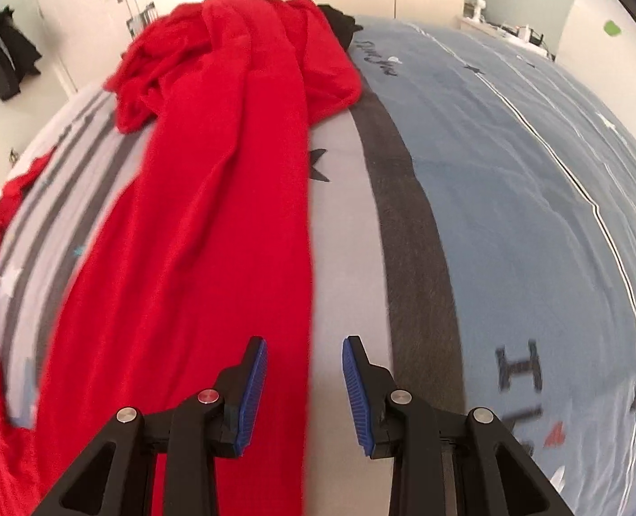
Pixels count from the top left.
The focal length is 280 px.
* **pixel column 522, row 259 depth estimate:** 15.7 cm
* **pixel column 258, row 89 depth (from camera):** 21.1 cm
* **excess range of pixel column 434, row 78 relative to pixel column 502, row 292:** 17.0 cm
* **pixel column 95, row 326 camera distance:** 13.2 cm
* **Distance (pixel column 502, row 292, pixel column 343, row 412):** 11.9 cm
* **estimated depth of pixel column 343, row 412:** 11.7 cm
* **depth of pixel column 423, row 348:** 13.2 cm
